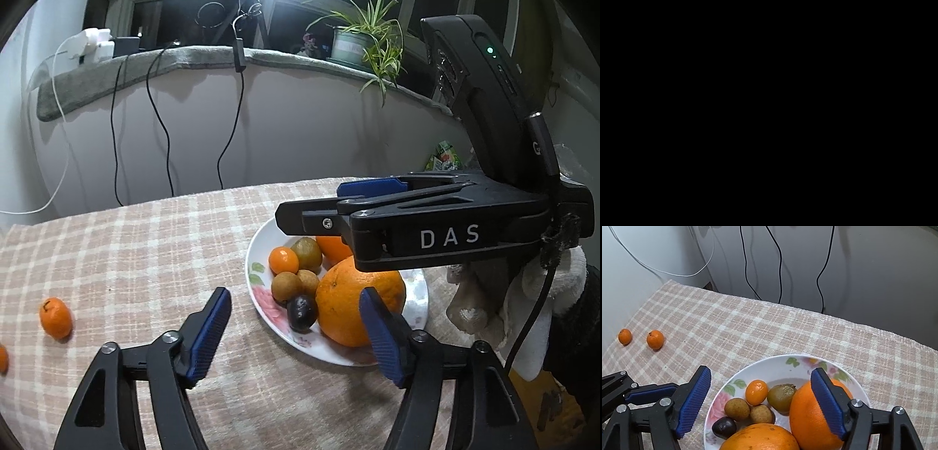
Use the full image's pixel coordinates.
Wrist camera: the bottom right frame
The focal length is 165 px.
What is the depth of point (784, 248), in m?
0.389
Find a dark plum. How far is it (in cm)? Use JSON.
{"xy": [724, 427], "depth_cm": 13.5}
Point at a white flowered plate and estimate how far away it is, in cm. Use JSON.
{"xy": [785, 360], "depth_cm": 18.7}
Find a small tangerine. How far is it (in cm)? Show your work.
Location: (756, 393)
Edge pixels: (746, 387), (766, 397)
Size in the image = √((766 - 746)² + (397 - 387)²) = 22 px
Real size ≈ 2.3 cm
Distance from the camera = focal length · real size / size in the image = 165 · 2.3 / 22 = 17.2 cm
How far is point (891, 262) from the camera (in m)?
0.259
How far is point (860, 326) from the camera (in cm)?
23.3
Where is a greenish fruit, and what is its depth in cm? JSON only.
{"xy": [781, 396], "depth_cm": 15.8}
